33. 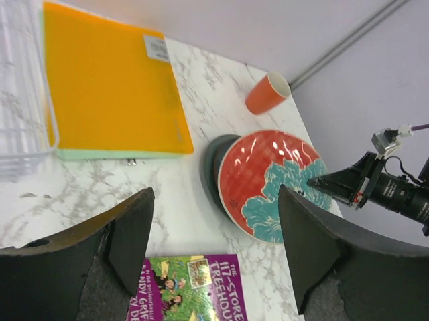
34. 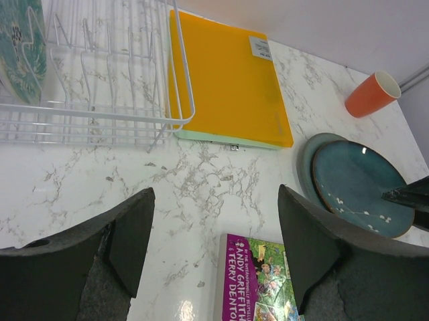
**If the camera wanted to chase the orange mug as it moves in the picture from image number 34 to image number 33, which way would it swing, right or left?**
left

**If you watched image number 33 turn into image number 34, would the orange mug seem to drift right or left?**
right

